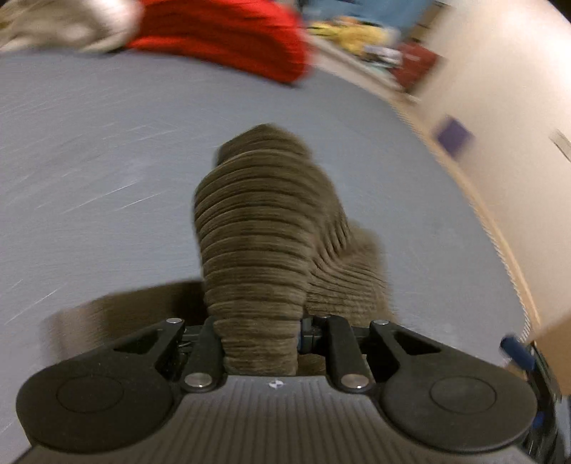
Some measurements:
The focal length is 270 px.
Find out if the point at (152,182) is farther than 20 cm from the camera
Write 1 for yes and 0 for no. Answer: 1
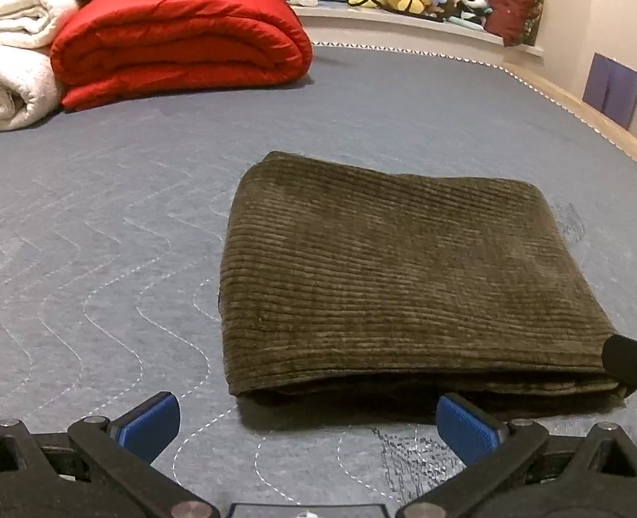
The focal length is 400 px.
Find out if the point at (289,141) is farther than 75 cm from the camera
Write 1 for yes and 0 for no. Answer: 0
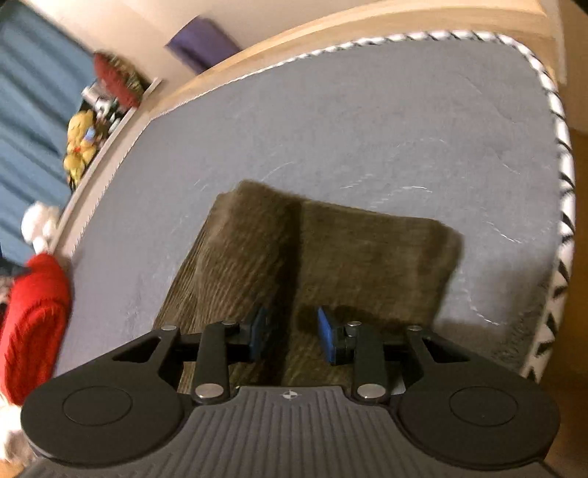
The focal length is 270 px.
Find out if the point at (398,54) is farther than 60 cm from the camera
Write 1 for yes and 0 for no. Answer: 0
